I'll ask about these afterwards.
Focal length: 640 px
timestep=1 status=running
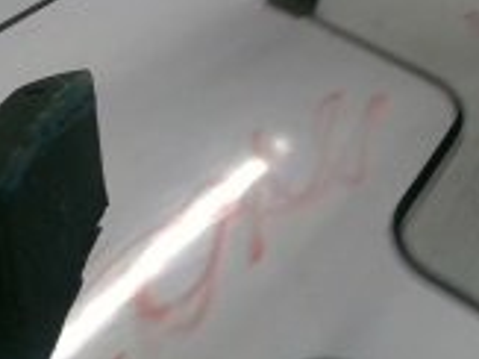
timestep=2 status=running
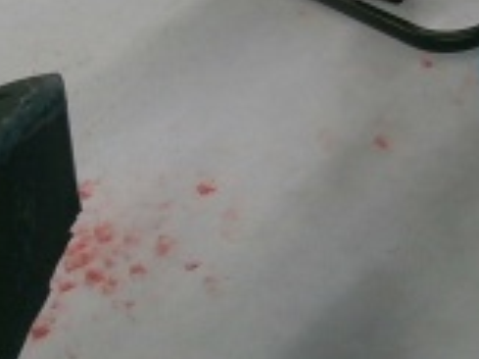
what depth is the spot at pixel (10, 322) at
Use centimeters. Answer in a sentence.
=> Seen from the camera, the spot at pixel (10, 322) lies at a depth of 8.6 centimetres.
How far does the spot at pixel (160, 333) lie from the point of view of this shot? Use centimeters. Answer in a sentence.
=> Looking through the camera, the spot at pixel (160, 333) is about 14.2 centimetres away.
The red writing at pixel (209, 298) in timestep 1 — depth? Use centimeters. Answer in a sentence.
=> From where the picture was taken, the red writing at pixel (209, 298) in timestep 1 is about 17.7 centimetres away.
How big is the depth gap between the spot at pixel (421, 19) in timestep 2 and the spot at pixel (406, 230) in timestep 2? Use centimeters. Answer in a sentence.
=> The depth of the spot at pixel (421, 19) in timestep 2 exceeds that of the spot at pixel (406, 230) in timestep 2 by 3.0 centimetres.
